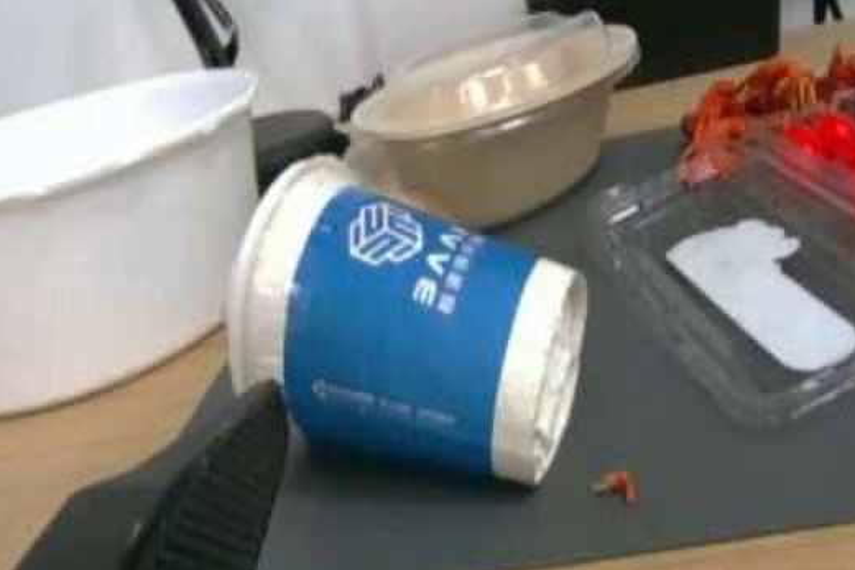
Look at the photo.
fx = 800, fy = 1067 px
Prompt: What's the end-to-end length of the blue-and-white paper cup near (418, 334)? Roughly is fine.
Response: around 130 mm

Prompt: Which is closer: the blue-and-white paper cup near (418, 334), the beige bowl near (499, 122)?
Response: the blue-and-white paper cup

